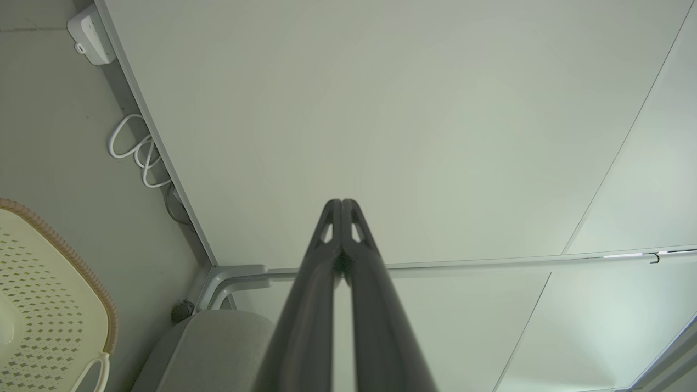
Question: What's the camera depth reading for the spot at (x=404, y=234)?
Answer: 83.6 cm.

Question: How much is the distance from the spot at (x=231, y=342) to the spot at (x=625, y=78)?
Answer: 108.5 cm.

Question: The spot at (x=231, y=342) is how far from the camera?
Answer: 62.1 cm.

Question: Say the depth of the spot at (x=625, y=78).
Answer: 56.8 cm.

